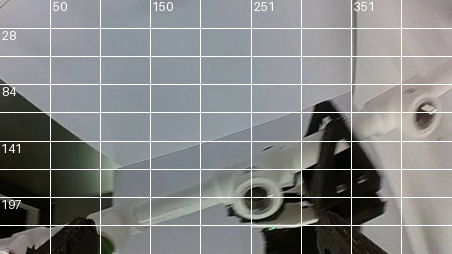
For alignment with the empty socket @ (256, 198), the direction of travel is right.
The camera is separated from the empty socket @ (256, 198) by 8.8 in.
